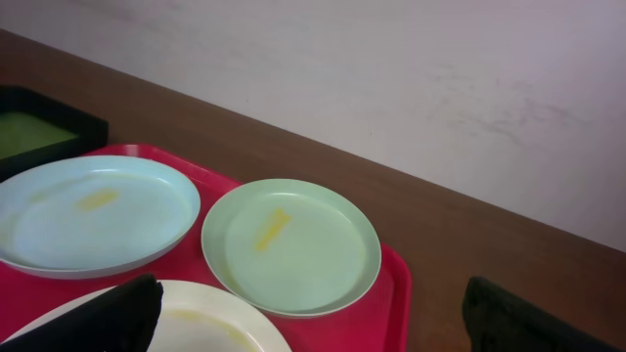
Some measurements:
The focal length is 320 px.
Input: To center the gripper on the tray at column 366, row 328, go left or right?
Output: right
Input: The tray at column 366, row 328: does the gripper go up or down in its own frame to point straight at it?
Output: down
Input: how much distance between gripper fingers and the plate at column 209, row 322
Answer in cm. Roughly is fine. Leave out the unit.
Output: 20
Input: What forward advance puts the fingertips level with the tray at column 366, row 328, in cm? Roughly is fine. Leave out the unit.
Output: 13
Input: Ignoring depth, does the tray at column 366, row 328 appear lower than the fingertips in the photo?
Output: yes
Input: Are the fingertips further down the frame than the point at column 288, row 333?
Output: no
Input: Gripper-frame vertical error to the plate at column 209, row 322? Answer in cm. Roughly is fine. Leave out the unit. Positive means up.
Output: -14
